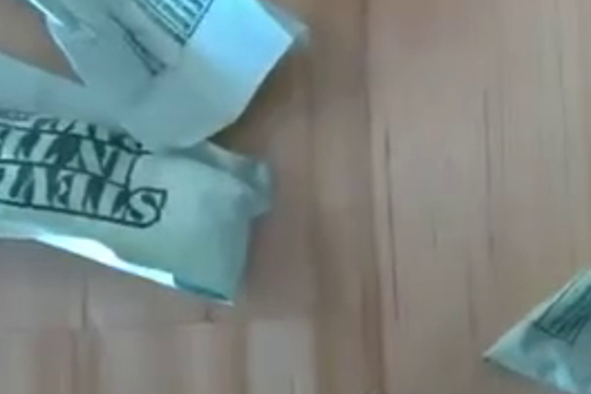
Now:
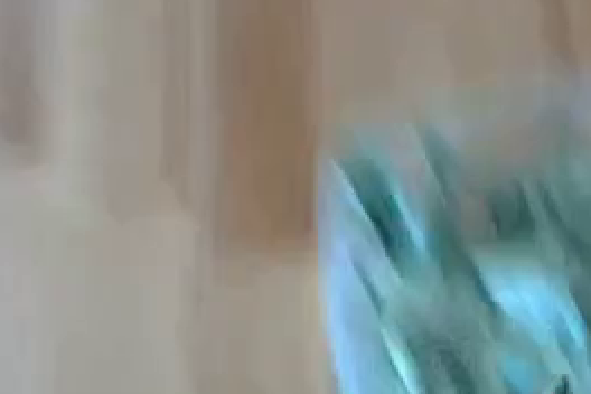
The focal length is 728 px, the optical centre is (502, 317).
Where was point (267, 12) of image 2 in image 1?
out of view
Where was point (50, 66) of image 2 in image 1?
out of view
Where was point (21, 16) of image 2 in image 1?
out of view
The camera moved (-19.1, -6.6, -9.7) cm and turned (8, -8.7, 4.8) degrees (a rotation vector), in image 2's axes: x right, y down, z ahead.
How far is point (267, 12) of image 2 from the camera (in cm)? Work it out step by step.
Match in image 1: out of view, so can't triangulate
Estimated depth ≈ 24.7 cm
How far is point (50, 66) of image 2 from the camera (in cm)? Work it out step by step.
Match in image 1: out of view, so can't triangulate
Estimated depth ≈ 24.3 cm
